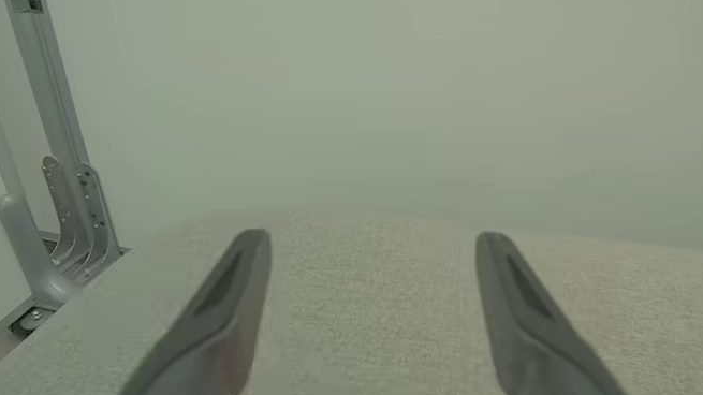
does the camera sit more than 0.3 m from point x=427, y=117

Yep.

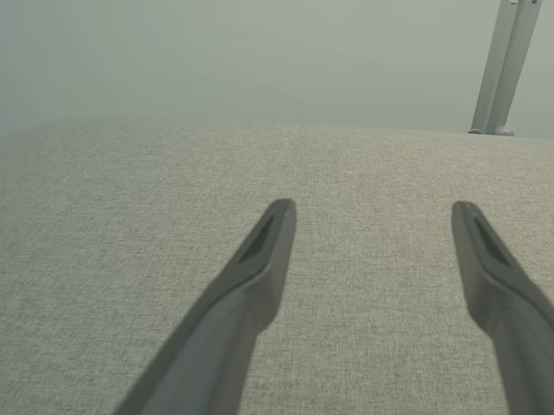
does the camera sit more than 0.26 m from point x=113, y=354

Nope.

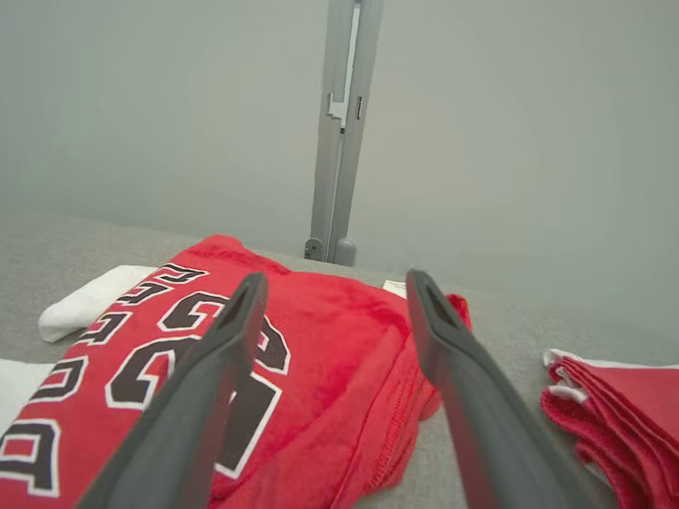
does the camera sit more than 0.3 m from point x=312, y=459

Nope.

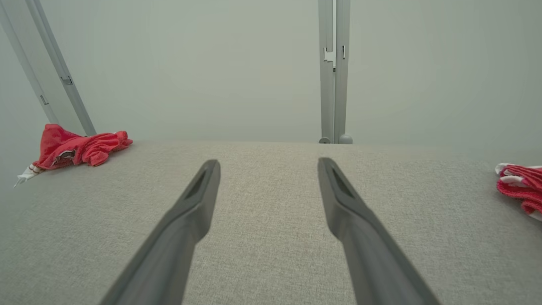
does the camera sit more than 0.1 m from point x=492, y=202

Yep.

